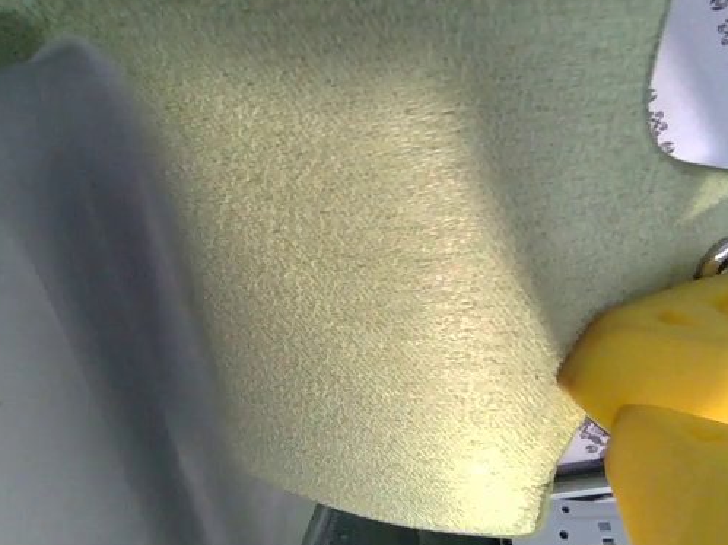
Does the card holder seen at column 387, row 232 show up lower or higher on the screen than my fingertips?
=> higher
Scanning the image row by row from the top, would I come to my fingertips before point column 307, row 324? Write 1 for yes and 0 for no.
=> 0
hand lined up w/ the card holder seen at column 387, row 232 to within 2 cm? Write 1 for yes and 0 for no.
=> 0
